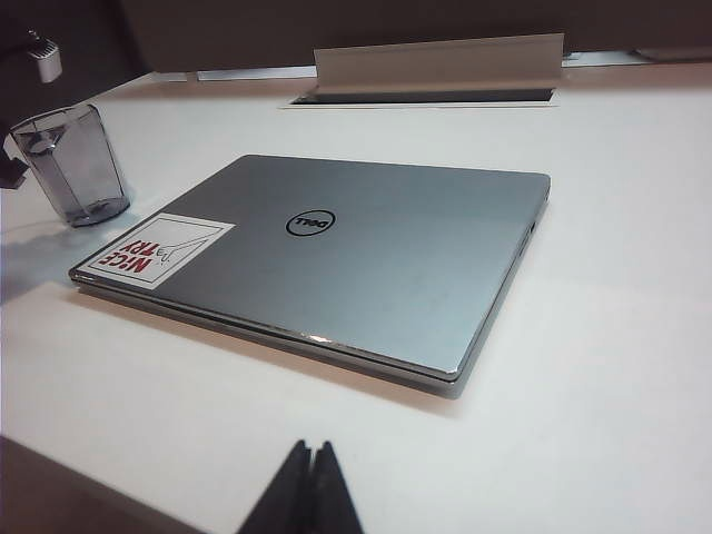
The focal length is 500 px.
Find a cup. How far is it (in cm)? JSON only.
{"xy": [72, 167], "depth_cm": 49.2}
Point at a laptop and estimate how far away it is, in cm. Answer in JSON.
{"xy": [356, 256], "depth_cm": 35.4}
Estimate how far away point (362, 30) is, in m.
0.776
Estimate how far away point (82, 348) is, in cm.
35.1
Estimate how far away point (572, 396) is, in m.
0.255
